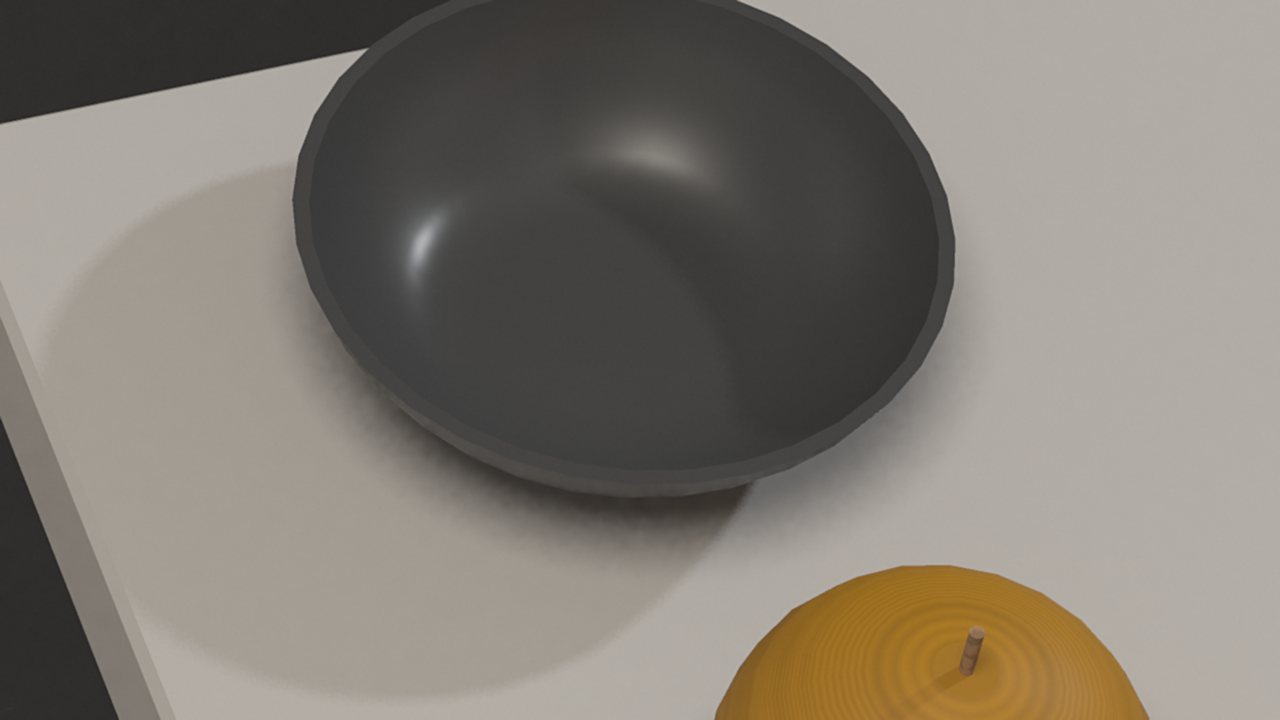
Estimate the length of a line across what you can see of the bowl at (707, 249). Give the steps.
Actual size ≈ 11.7 cm
Endpoints: (298, 249), (954, 249)
Size in pixels = 954 - 298 = 656 px
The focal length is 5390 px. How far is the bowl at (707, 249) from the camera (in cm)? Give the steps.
Distance = focal length * actual size / size in pixels = 5390 * 11.7 / 656 = 96.1 cm
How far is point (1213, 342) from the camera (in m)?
0.998
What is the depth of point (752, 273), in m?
0.989
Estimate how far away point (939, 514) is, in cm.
96.4
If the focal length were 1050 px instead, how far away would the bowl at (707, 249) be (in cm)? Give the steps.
Distance = focal length * actual size / size in pixels = 1050 * 11.7 / 656 = 18.7 cm
